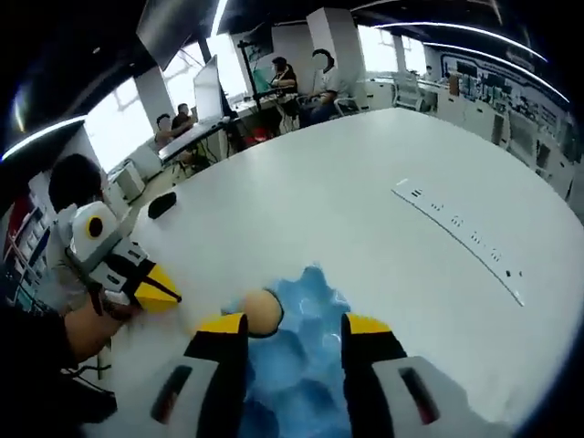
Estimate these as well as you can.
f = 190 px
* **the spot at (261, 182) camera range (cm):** 39.1
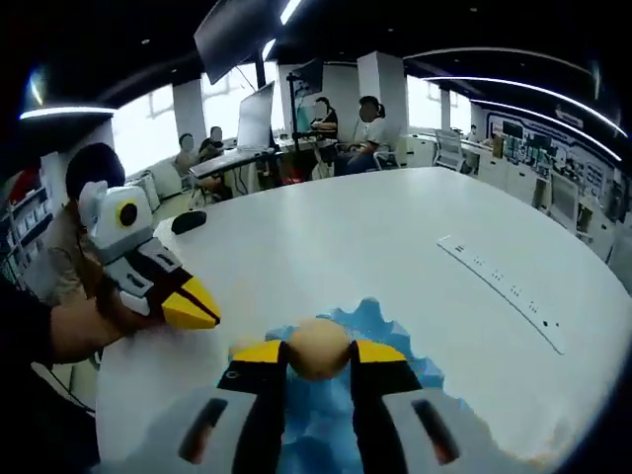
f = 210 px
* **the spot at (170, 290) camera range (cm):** 14.2
